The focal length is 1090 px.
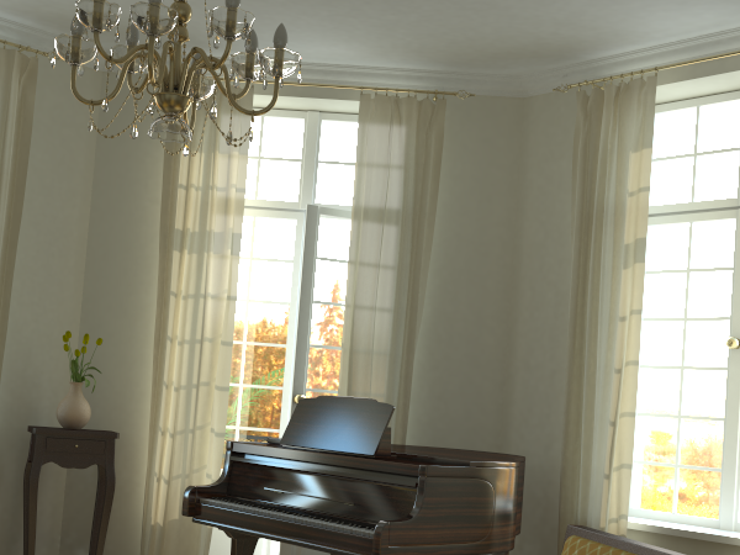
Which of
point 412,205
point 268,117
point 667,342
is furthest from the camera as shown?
point 268,117

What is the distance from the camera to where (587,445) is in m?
6.34

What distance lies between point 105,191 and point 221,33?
4375 mm

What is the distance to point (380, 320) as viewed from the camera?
6.95 m

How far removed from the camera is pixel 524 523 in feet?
22.2

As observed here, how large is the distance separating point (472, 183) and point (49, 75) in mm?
2817

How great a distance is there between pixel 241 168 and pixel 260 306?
0.98m

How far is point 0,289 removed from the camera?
6.67m

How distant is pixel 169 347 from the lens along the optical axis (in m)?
6.96

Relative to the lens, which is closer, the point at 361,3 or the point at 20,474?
the point at 361,3

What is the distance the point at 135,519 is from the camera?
6997 mm

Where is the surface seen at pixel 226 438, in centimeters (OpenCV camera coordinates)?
(-98, 109, 736)

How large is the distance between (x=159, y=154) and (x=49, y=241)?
0.92 meters

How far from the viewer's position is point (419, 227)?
697cm

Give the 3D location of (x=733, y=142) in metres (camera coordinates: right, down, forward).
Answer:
(2.11, -0.78, 6.47)

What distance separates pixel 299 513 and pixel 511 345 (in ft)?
7.71

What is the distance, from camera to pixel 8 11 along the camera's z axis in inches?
262

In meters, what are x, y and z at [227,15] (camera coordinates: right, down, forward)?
(-0.39, -0.72, 3.06)

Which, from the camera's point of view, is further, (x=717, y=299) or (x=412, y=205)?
(x=412, y=205)

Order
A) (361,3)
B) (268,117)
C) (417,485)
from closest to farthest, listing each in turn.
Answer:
(417,485)
(361,3)
(268,117)

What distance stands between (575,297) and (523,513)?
1.41 meters

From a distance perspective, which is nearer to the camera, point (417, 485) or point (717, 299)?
point (417, 485)

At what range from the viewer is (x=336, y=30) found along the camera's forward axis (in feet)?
21.6
